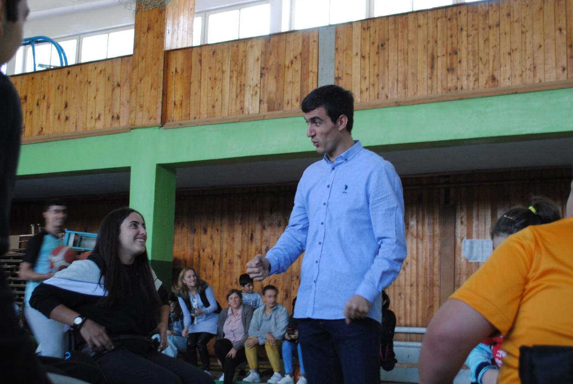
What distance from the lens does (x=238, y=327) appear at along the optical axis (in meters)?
8.76

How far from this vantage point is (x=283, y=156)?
8.43 meters

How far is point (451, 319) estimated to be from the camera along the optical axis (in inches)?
55.7

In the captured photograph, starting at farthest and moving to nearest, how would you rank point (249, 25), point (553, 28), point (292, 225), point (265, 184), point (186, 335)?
point (249, 25) > point (265, 184) > point (186, 335) > point (553, 28) > point (292, 225)

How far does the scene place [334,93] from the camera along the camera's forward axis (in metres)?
3.10

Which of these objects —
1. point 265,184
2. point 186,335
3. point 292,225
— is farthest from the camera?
point 265,184

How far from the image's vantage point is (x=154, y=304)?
3577mm

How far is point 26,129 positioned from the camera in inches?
405

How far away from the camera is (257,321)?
8611 millimetres

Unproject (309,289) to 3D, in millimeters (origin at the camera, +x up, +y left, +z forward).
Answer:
(-418, -100, 2933)

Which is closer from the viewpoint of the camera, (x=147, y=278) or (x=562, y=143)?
(x=147, y=278)

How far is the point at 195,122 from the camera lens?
29.0ft

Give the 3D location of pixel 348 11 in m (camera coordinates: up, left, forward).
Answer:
(3.59, -1.23, 13.42)

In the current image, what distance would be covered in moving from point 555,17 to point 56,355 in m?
5.91

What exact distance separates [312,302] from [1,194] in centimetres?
204

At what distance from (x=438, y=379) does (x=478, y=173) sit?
8.73 meters

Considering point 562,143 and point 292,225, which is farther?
point 562,143

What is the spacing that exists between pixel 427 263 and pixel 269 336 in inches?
111

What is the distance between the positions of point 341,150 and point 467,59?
16.1ft

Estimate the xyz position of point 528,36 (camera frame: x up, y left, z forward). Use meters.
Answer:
(1.67, -2.60, 7.29)

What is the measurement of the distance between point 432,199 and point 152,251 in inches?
163

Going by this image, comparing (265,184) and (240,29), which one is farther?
(240,29)

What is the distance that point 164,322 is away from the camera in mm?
4503
